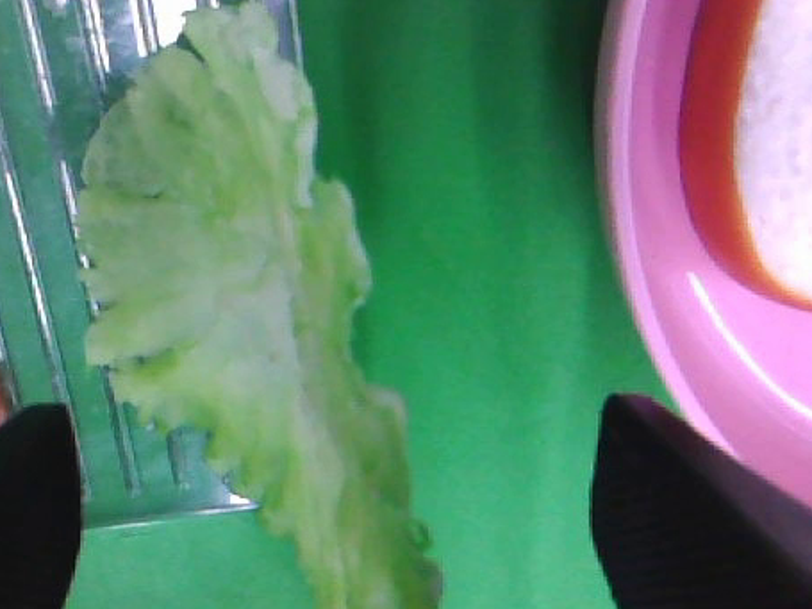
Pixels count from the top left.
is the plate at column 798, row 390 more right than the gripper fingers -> Yes
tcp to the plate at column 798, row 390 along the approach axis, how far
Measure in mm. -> 60
